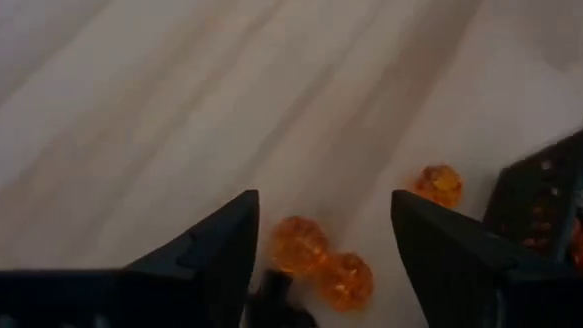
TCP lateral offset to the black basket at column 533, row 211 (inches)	right: 3.3
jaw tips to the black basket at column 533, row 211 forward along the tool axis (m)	0.017
